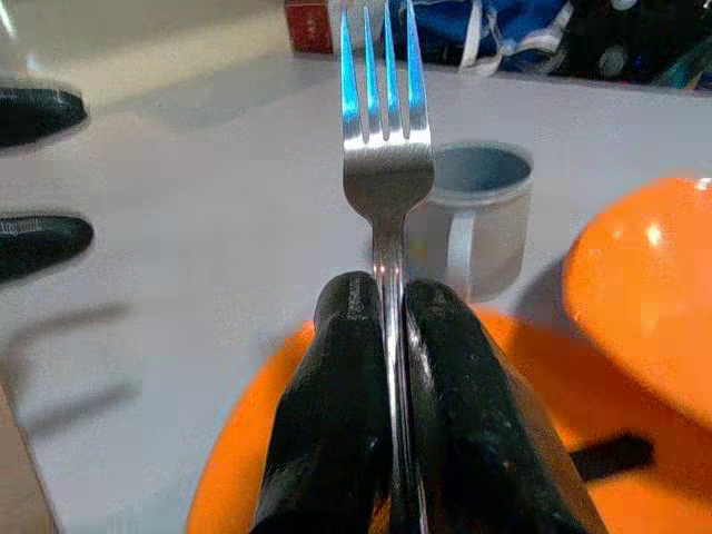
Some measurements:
Find a fork. Give the pixel, then the depth in cm. (385, 135), 11.7 cm
